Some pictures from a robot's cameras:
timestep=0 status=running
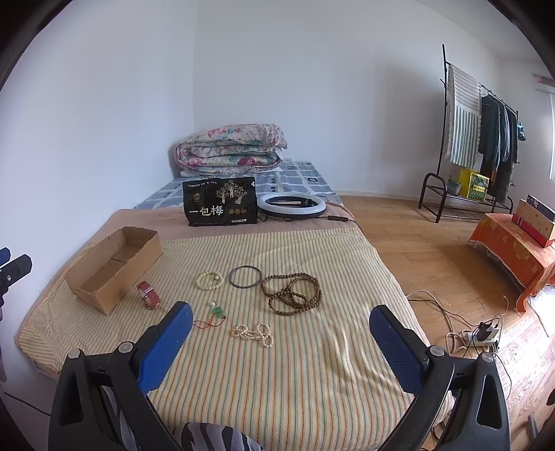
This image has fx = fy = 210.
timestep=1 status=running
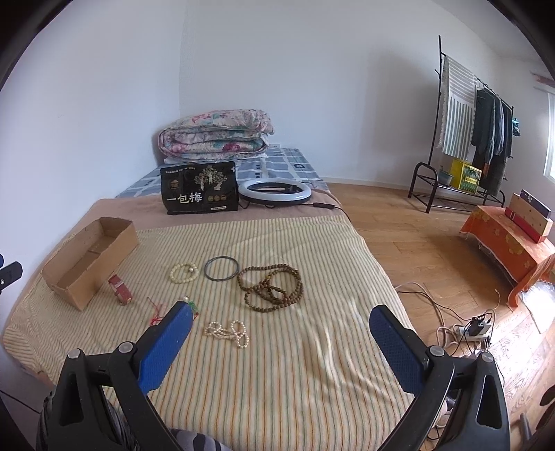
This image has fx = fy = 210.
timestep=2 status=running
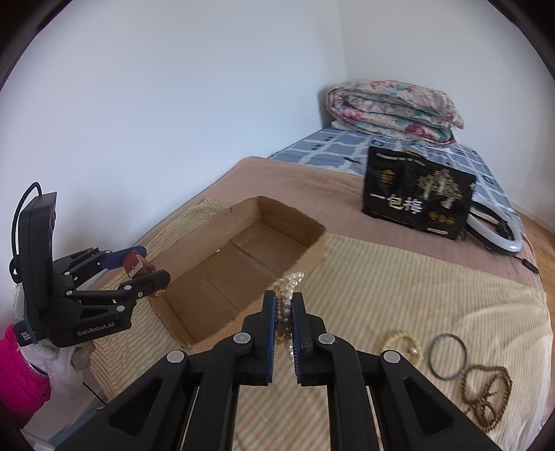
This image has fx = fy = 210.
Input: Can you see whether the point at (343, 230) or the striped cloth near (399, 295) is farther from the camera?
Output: The point at (343, 230), by depth.
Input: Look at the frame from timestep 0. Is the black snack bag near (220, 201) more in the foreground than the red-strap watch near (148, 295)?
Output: No
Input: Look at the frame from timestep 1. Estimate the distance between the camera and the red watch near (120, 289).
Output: It's 0.289 m away.
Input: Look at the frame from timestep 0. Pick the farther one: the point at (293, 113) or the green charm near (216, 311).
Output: It's the point at (293, 113).
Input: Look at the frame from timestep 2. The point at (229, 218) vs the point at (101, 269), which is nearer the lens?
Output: Looks like the point at (101, 269).
